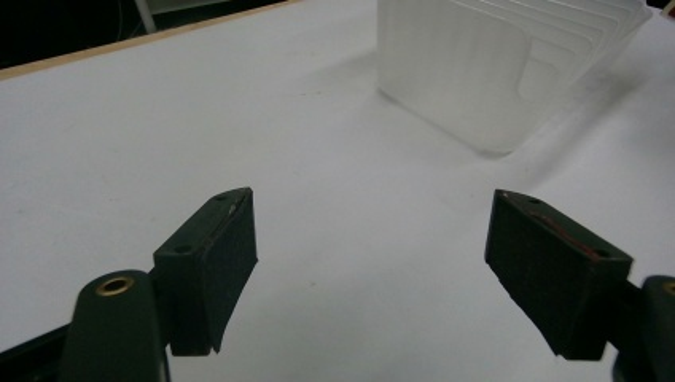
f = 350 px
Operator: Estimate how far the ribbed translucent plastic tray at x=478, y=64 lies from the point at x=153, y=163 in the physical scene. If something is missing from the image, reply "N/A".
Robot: 8.8 in
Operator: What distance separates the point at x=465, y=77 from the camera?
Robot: 8.6 in
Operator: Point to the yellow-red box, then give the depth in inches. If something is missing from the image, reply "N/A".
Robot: N/A
